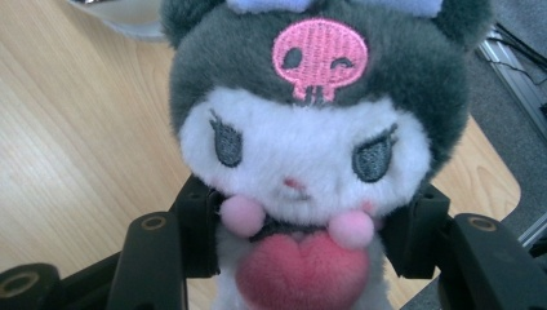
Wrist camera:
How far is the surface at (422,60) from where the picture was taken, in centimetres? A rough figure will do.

Roughly 6 cm.

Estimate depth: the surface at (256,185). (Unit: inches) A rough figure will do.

Approximately 3 in.

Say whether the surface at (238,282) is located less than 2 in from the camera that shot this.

No

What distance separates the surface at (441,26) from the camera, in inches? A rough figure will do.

It's roughly 2 in from the lens.

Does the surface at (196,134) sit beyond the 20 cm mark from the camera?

No

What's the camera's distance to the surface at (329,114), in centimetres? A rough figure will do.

Roughly 6 cm from the viewpoint.

